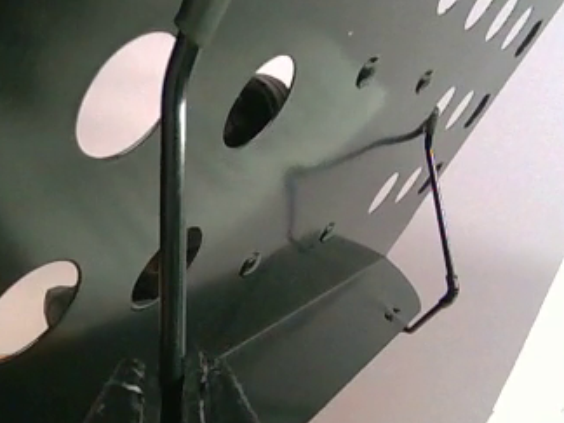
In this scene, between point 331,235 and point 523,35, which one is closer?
point 331,235

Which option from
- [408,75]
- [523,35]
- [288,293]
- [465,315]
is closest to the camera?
[408,75]

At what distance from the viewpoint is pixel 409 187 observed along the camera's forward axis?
346 mm

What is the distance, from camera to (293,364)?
263 mm

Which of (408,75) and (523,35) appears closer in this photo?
(408,75)

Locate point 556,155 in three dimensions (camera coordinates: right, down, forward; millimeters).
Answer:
(252, -54, 681)

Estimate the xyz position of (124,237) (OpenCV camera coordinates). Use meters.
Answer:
(-0.030, 0.005, 0.126)

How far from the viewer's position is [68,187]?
100mm

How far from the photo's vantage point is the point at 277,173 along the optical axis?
17.8cm

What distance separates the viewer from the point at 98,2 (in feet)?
0.264

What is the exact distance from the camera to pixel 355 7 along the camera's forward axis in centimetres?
15.2

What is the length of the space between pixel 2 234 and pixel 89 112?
2.1 cm

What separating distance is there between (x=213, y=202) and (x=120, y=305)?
0.030 m

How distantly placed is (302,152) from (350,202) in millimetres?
83

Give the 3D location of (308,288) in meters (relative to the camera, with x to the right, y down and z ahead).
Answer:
(0.010, 0.031, 0.284)

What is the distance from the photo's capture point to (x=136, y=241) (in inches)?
5.18

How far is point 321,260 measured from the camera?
276 millimetres

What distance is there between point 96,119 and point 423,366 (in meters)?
0.734

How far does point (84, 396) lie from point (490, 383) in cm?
67.0

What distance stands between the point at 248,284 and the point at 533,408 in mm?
276

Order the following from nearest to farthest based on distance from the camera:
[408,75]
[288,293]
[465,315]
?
1. [408,75]
2. [288,293]
3. [465,315]

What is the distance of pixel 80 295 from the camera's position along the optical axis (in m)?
0.125
